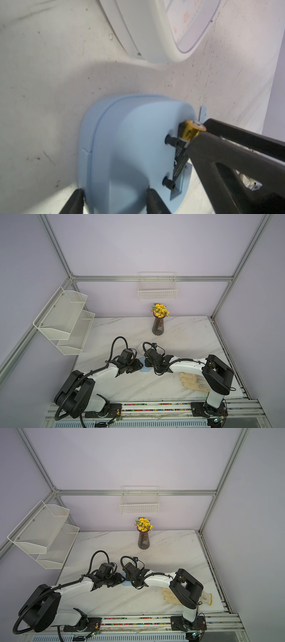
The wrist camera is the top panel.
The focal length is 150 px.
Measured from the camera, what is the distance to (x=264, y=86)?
0.49 m

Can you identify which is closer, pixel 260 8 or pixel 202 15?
pixel 202 15

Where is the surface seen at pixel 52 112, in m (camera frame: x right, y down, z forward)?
(-0.054, 0.003, 0.082)

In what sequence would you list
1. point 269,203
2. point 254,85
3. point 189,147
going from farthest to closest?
point 254,85, point 269,203, point 189,147

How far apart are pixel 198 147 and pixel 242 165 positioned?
0.069 ft

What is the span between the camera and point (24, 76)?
0.07 metres

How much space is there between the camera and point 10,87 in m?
0.07

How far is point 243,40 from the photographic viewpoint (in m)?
0.30

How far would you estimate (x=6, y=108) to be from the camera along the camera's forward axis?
6.5 cm

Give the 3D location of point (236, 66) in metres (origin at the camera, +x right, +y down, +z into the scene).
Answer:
(0.161, -0.065, 0.299)

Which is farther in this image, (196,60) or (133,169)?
(196,60)

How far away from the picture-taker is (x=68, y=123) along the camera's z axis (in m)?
0.09

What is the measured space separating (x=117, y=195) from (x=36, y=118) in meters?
0.06

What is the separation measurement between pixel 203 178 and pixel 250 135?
0.176 ft

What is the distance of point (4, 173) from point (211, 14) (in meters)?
0.17

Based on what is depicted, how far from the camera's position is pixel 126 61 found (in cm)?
11.6

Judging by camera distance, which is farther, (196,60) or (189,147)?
(196,60)

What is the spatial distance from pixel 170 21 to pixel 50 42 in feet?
0.25

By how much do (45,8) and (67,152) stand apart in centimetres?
8.0

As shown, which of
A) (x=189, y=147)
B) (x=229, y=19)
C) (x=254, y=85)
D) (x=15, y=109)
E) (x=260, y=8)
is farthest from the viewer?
(x=254, y=85)

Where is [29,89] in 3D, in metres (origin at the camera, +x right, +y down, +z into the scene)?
(-0.061, -0.009, 0.071)

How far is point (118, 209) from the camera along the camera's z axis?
0.08m

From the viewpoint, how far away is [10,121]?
0.07 metres
